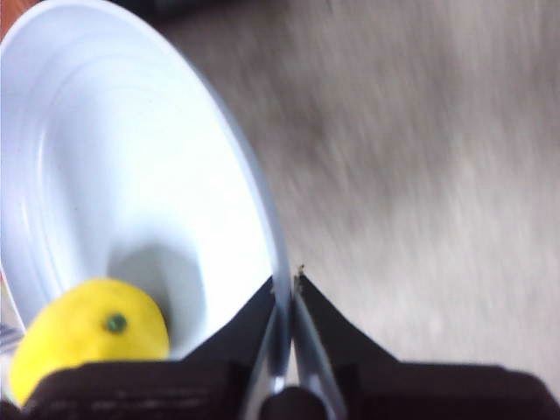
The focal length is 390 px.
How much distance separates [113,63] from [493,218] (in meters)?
0.178

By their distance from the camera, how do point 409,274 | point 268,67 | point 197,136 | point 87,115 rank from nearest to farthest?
point 197,136, point 87,115, point 409,274, point 268,67

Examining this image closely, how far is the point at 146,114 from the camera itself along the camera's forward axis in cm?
16.5

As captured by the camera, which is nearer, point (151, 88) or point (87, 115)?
point (151, 88)

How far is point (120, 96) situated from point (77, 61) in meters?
0.023

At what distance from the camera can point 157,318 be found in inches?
7.22

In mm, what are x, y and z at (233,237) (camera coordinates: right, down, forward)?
(-21, 11, 153)

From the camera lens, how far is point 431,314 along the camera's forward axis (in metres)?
0.203

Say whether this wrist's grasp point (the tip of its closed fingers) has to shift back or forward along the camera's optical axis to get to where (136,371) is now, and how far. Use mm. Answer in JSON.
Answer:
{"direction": "back", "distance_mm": 67}

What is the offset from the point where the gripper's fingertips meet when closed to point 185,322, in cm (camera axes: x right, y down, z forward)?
(-4.6, 2.2, 5.5)

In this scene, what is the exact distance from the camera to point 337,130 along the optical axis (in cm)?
21.3

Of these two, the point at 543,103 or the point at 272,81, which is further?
the point at 272,81

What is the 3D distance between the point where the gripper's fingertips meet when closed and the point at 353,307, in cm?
11.2

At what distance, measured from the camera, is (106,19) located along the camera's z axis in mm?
147

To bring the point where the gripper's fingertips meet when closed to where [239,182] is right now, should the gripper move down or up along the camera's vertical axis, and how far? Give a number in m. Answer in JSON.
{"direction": "up", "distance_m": 0.039}

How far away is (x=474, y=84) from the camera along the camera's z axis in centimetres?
17.6

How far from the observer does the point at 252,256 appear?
147 millimetres

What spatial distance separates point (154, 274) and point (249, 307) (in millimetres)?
98

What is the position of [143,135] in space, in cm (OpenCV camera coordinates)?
(-6.2, -3.2, 17.0)

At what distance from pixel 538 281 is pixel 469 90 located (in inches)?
3.56

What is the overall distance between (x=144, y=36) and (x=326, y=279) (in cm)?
15.6

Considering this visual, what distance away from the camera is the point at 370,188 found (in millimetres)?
209

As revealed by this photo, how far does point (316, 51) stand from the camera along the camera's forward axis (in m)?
0.212

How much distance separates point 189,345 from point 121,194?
77 mm

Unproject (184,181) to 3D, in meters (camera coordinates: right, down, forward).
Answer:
(-0.043, -0.011, 0.164)

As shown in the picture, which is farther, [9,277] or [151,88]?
[9,277]

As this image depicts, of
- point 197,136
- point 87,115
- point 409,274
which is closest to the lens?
point 197,136
